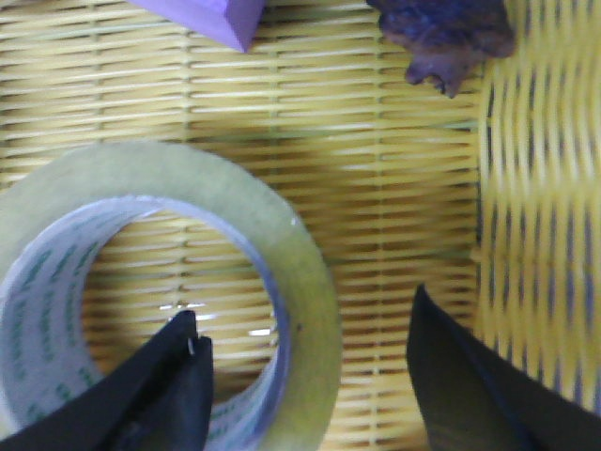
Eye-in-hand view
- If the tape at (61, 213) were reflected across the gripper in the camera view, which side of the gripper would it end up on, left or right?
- right
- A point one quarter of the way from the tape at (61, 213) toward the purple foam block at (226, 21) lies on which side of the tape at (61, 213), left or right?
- right
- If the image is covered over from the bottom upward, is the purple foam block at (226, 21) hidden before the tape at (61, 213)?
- no
